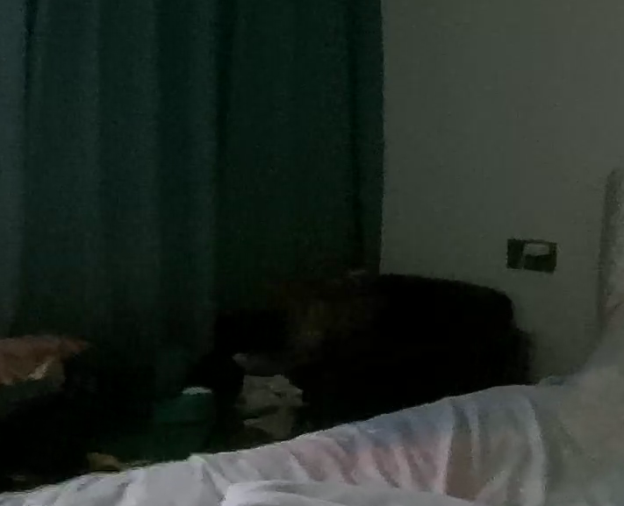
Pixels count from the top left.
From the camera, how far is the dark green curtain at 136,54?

1.8m

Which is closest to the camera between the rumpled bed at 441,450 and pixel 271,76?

the rumpled bed at 441,450

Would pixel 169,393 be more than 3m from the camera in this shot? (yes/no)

no

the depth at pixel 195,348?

1.9m

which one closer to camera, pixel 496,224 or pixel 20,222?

pixel 20,222

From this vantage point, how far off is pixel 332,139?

2.2m

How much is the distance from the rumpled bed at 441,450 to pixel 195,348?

1.1m

